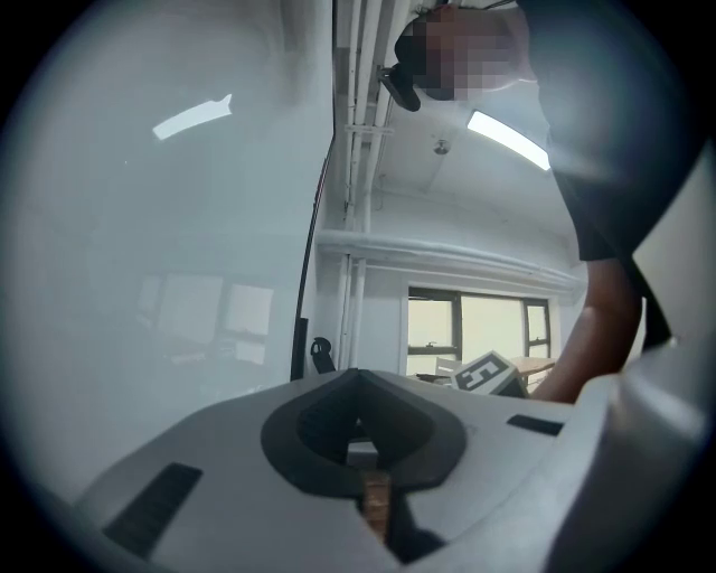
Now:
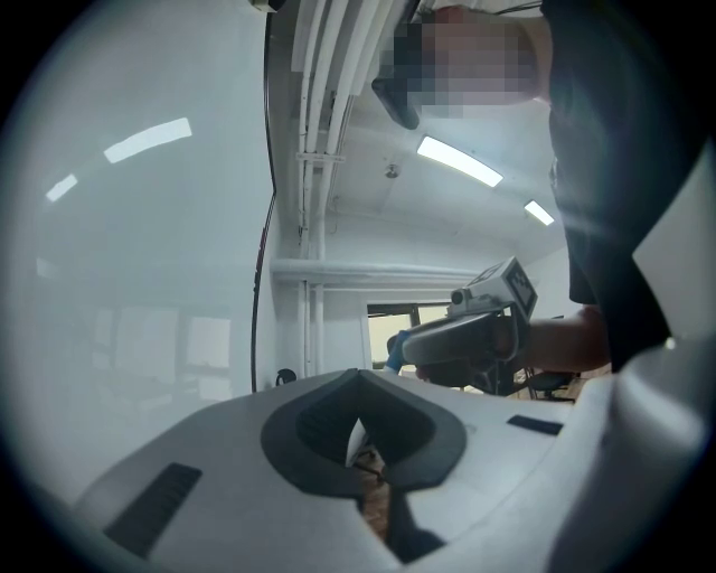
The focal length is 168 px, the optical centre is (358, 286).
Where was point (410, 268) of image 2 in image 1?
[457, 248]
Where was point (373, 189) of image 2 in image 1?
[420, 167]
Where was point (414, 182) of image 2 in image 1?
[464, 161]
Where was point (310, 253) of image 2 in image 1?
[355, 226]
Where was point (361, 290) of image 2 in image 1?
[404, 270]
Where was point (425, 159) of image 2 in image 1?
[476, 135]
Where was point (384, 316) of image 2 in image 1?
[424, 300]
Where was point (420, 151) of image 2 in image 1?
[470, 127]
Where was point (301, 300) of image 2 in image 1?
[343, 273]
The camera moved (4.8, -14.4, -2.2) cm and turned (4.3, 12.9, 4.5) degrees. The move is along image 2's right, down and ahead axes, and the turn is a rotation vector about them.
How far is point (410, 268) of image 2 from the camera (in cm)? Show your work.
Match in image 1: (457, 248)
Lens distortion: too large to triangulate
Estimated depth ~ 204.9 cm
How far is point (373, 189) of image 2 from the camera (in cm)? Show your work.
Match in image 1: (420, 167)
Lens distortion: too large to triangulate
Estimated depth ~ 246.2 cm
